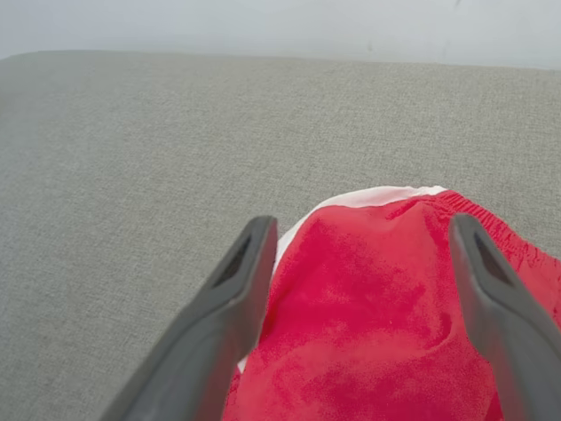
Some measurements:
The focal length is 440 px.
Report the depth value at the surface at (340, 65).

approx. 0.425 m

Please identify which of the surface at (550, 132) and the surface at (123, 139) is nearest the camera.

the surface at (550, 132)

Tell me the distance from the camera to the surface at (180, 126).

approx. 0.383 m

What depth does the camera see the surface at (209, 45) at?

approx. 0.673 m

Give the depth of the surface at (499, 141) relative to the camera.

approx. 0.283 m

